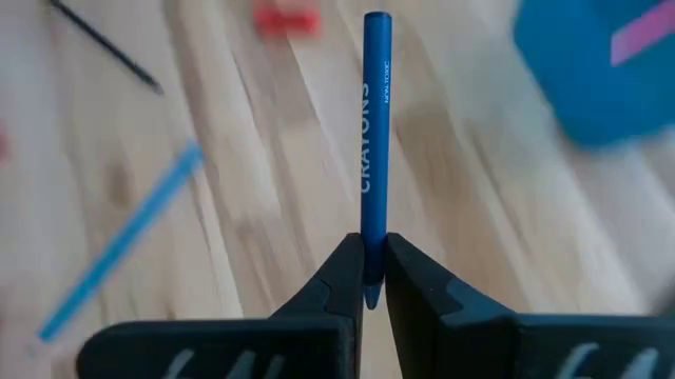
Depth reading at the blue crayon at (375, 125) in centimeters? Format: JSON -> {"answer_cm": 9.3}
Let me know the depth of pixel (502, 94). Measure in centimeters. Format: JSON -> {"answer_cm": 22.4}
What is the depth value of pixel (591, 128) in centimeters? Format: JSON -> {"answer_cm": 21.1}
Check the photo: how much farther is pixel (188, 170) than pixel (292, 307) in centimeters? Format: JSON -> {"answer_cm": 17.7}
Measure the blue crayon at (375, 125) to pixel (292, 307), straight line. Measure in centimeters. Format: JSON -> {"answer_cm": 5.3}
What is the depth value of pixel (111, 57) in centimeters? Format: JSON -> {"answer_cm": 26.8}
Depth reading at pixel (420, 90) in centimeters? Format: JSON -> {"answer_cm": 23.1}
